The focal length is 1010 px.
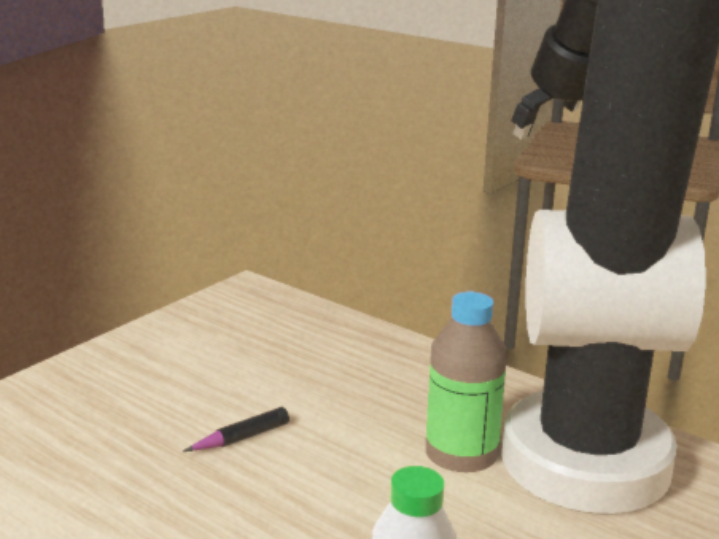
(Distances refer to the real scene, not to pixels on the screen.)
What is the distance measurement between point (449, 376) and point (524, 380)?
0.18 m

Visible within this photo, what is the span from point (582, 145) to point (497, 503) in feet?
0.89

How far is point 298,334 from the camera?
3.225 feet

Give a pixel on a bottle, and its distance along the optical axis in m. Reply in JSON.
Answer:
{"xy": [466, 388], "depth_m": 0.753}

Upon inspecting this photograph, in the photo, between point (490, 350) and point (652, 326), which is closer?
point (652, 326)

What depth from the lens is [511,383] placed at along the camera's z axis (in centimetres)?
90.8

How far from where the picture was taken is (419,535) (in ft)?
1.84

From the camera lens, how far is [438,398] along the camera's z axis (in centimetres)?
76.9

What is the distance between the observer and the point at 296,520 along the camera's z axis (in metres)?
0.72

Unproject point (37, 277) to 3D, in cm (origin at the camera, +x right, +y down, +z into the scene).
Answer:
(-88.0, 2.2, 273.9)

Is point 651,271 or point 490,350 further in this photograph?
point 490,350

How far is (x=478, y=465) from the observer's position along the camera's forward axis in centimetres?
78.3

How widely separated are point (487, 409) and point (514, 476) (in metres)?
0.06

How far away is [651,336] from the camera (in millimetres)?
699

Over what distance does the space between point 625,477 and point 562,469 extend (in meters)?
0.04

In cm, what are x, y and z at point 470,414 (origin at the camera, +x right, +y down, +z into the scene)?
(8.3, 10.8, 76.2)

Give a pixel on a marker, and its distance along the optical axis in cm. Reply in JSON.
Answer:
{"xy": [242, 430], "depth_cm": 80.7}

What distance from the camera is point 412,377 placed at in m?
0.91
